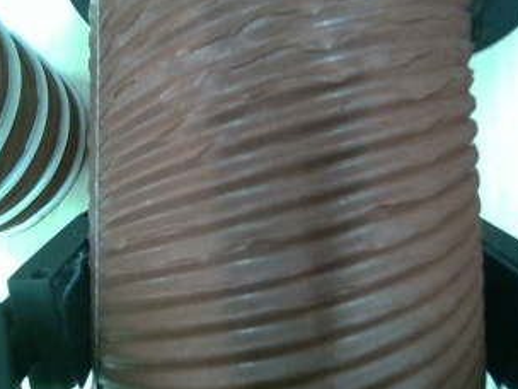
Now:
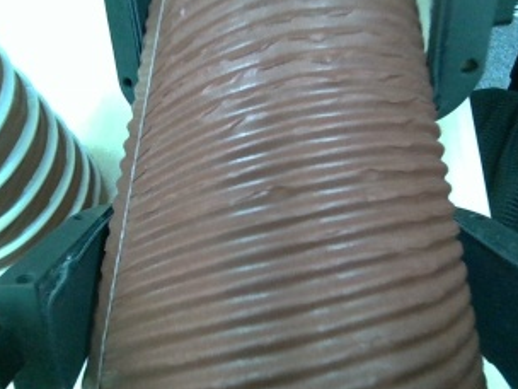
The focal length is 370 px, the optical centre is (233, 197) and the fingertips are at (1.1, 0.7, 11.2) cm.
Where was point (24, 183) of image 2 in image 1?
out of view
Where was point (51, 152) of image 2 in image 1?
[16, 91]
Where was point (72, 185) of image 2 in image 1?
[49, 125]
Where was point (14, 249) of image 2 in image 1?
out of view
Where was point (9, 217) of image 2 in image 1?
out of view
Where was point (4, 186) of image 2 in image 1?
out of view
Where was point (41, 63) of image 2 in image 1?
out of view
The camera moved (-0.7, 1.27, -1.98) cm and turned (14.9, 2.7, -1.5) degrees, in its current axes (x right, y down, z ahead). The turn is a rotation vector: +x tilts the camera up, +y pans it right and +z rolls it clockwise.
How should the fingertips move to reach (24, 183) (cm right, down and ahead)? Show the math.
Match in image 1: out of view, so can't triangulate
Estimated depth ≈ 13.7 cm
Right of the camera = (x - centre x) × depth / focal length = (24 - 233) × 13.7 / 370 = -7.7 cm
Down from the camera = (y - centre y) × depth / focal length = (183 - 197) × 13.7 / 370 = -0.5 cm
Offset = (right, down, depth) - fingertips = (-7.7, -0.5, 13.7) - (1.1, 0.7, 11.2) = (-8.8, -1.2, 2.5) cm
Between the fingers? no
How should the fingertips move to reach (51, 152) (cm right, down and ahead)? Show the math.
Match in image 1: (16, 91)
Lens distortion: small
Corrected for the turn = (16, 91) rotated by (-14.9, -2.7, 1.5) degrees = (3, 183)
Disparity in x = 3 - 51 = -48 px
Pixels from centre = 3 - 233 = -230 px
Depth = (focal length × move right - pixels from centre × move ahead) / disparity = (370 × (-0.7) - (-230) × (-1.98)) / (-48) = (-259 - 455.4) / (-48) = -714.4 / (-48) = 14.9 cm
Right of the camera = (x - centre x) × depth / focal length = (51 - 233) × 14.9 / 370 = -7.3 cm
Down from the camera = (y - centre y) × depth / focal length = (152 - 197) × 14.9 / 370 = -1.8 cm
Offset = (right, down, depth) - fingertips = (-7.3, -1.8, 14.9) - (1.1, 0.7, 11.2) = (-8.4, -2.5, 3.7) cm
Between the fingers? no
